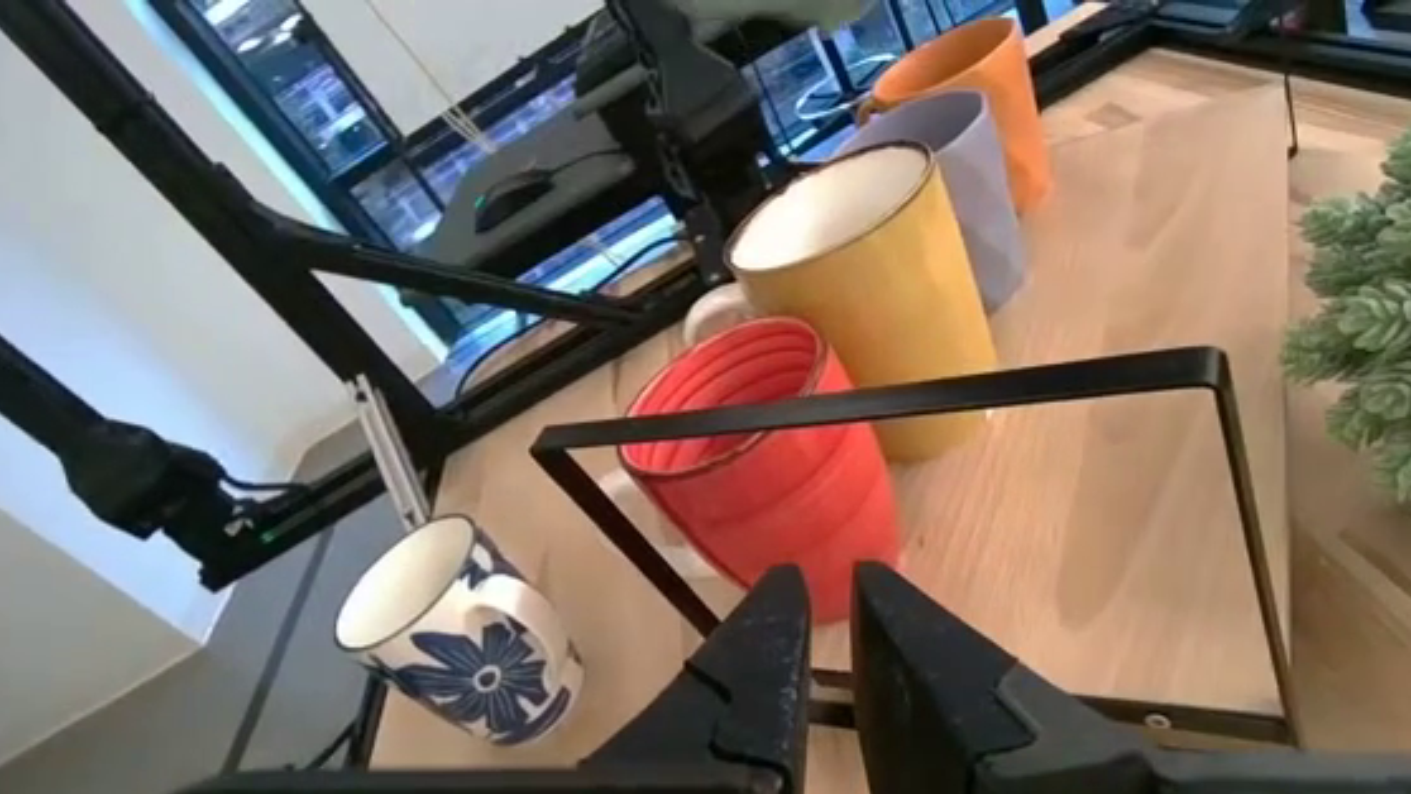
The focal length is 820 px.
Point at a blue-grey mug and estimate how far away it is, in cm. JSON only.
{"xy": [977, 173], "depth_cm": 38.9}
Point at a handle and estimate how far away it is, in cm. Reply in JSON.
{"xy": [719, 312], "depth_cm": 35.6}
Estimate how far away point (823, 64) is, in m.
3.27
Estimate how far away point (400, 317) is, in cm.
337.9
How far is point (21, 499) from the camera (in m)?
2.50
